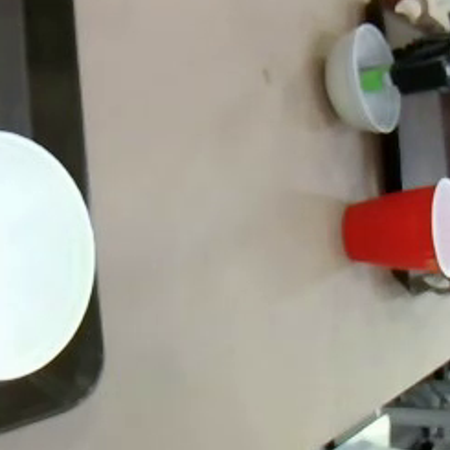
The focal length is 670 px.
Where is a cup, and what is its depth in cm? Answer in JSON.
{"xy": [410, 230], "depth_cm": 62.3}
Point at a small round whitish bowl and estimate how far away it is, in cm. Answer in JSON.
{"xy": [360, 50], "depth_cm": 64.9}
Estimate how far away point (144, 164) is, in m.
0.45
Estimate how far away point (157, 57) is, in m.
0.46
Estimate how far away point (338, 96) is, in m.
0.63
